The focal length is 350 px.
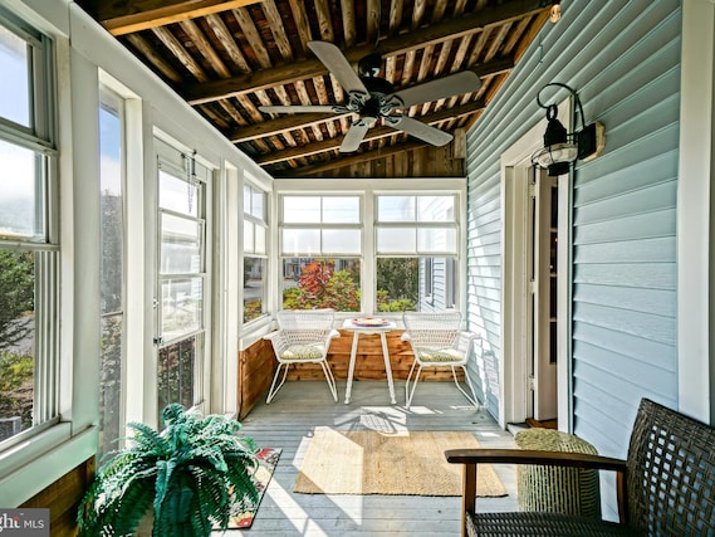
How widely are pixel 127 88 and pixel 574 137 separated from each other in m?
2.34

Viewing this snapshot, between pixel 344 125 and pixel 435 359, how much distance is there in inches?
101

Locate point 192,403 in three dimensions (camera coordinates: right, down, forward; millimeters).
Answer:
(-1274, 1042, 2763)

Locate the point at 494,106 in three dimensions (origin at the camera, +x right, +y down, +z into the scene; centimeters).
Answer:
(130, -154, 332)

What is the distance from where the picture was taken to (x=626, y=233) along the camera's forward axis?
1.57 meters

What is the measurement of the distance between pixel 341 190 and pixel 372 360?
2158 millimetres

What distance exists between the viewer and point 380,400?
146 inches

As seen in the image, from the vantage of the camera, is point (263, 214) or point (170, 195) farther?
point (263, 214)

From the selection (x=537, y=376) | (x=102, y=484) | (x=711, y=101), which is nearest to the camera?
(x=711, y=101)

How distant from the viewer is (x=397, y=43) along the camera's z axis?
2.34m

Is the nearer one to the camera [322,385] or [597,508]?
[597,508]

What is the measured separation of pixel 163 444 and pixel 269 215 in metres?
3.23

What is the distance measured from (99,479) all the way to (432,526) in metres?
1.63

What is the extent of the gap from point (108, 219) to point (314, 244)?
9.31 ft

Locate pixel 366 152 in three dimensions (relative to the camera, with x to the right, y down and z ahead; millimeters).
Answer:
(112, -1428, 4358)

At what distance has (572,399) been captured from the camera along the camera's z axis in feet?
6.60

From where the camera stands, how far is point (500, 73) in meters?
2.99

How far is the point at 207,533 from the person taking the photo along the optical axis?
1.46 meters

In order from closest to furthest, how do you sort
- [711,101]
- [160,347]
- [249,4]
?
[711,101] < [249,4] < [160,347]

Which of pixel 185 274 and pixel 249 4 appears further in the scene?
pixel 185 274

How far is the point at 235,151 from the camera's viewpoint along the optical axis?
3.25 m

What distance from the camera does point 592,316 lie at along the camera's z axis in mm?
1826

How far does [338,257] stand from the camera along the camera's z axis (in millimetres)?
4510
